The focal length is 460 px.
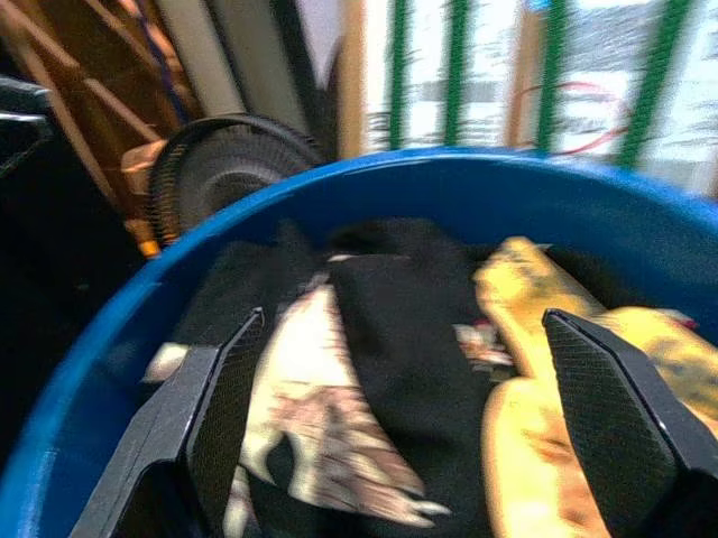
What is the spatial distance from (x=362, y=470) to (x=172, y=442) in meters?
0.098

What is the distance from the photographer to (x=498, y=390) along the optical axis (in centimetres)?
18.5

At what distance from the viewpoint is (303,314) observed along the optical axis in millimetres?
197

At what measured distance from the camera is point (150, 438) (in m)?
0.068

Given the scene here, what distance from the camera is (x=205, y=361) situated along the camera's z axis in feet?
0.270

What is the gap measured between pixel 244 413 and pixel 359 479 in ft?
0.234

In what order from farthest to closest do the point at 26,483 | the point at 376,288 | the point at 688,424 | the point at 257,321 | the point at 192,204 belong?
the point at 192,204 > the point at 376,288 > the point at 26,483 > the point at 257,321 > the point at 688,424

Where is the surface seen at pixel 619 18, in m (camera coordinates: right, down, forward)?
(0.127, -0.120, 0.221)

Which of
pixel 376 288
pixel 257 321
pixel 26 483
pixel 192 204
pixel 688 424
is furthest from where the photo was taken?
pixel 192 204

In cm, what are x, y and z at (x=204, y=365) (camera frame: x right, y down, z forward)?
(-2.8, 1.8, 8.1)

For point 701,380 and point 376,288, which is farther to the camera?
point 376,288

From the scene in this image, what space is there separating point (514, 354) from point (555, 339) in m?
0.100

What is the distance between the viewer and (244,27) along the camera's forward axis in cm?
99.9

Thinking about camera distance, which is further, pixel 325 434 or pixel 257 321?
pixel 325 434

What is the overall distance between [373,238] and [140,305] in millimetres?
127

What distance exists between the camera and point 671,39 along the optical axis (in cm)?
21.3

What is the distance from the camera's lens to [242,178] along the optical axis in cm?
64.9

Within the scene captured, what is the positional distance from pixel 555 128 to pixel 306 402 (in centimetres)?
19.9

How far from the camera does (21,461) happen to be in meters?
0.158

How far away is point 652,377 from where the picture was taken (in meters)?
0.079

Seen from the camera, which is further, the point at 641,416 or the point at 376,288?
the point at 376,288

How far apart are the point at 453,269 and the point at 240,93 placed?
0.994 meters

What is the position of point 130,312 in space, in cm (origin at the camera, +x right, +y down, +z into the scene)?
(-11.0, 2.3, 21.8)
